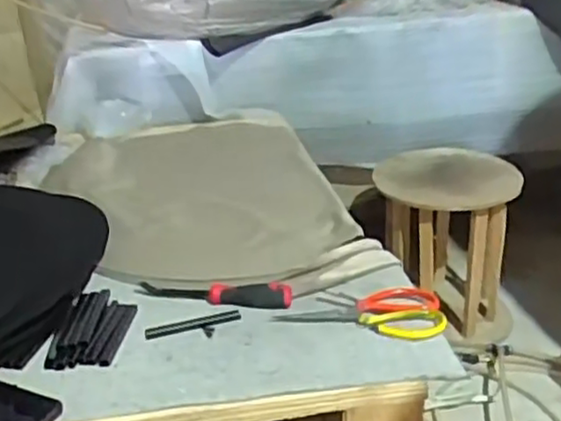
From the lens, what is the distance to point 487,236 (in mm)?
1404

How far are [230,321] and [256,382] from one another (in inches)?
4.89

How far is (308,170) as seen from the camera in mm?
1249

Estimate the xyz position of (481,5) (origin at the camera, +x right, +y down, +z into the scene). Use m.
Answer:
(0.433, -0.440, 1.458)

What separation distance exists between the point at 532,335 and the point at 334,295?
844 millimetres

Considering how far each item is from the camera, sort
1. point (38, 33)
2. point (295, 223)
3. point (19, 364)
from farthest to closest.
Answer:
1. point (38, 33)
2. point (295, 223)
3. point (19, 364)

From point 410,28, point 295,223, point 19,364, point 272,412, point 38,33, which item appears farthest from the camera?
point 38,33

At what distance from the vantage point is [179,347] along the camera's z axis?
79.4cm

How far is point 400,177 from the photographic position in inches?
57.56

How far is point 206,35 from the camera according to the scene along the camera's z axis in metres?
1.463

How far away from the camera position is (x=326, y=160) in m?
1.612

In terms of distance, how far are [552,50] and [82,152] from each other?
100.6 cm

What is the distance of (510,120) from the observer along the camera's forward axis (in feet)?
5.162

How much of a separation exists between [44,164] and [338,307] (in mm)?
703

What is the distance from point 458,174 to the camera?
1.440 m

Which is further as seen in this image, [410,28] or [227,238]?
[410,28]

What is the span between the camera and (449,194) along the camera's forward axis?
134.7 cm

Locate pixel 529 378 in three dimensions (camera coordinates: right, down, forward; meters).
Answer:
(0.508, 0.341, 1.400)

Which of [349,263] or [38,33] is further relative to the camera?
[38,33]

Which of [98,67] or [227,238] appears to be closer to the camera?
[227,238]

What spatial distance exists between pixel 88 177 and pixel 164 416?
59.6cm

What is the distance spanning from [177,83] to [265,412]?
3.088 feet

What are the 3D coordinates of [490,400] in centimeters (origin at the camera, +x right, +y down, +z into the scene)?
(40.5, 36.5, 132.8)
